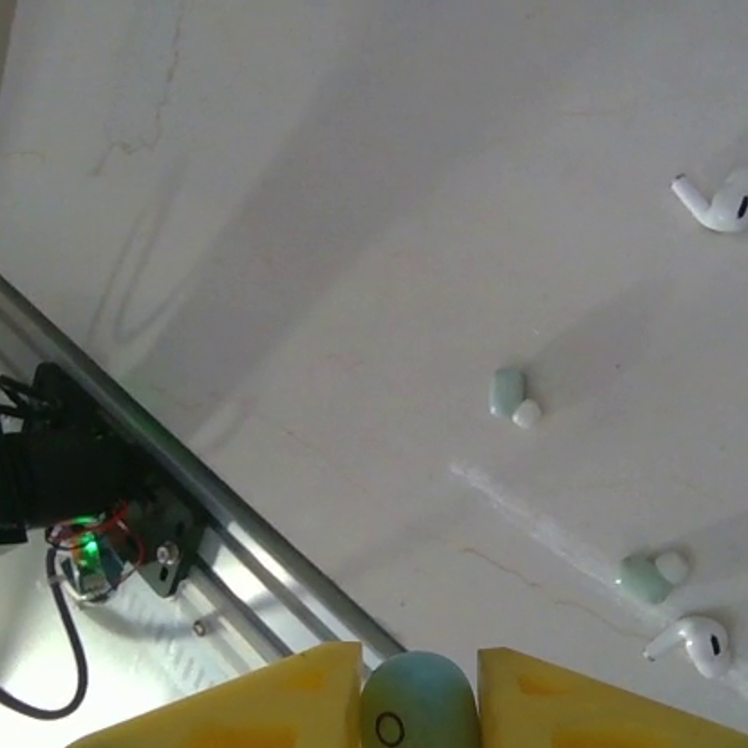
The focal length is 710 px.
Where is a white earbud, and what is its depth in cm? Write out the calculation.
Location: (703, 636)
Opposite edges: (662, 633), (729, 653)
Span in the image = √((729 - 662)² + (653 - 633)²) = 70 px
Actual span ≈ 2.5 cm
Depth = focal length · actual span / span in the image = 710 · 2.5 / 70 = 25.4 cm
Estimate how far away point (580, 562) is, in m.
0.296
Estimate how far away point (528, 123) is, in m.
0.297
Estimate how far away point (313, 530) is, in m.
0.380
